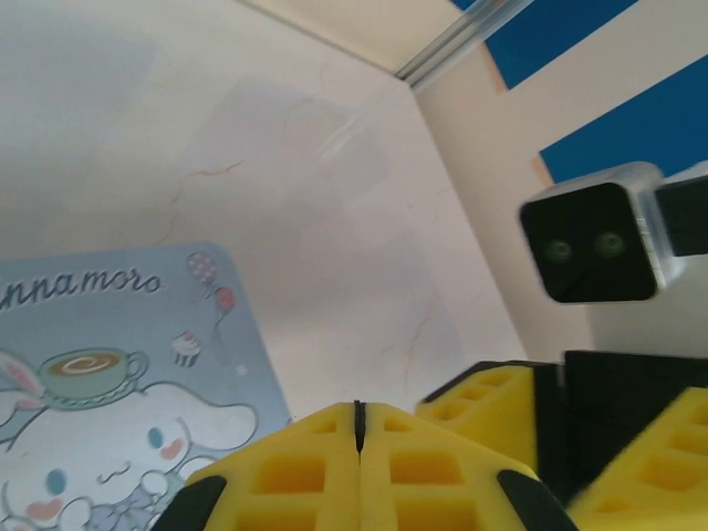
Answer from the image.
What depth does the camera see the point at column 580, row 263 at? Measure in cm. About 15.1 cm.
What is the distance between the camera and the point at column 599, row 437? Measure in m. About 0.150 m.
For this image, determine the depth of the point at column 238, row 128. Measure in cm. About 39.5 cm.
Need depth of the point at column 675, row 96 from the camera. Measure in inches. About 21.5 in.
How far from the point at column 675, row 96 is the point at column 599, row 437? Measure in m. About 0.579 m.
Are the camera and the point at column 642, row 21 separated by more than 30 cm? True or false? True.
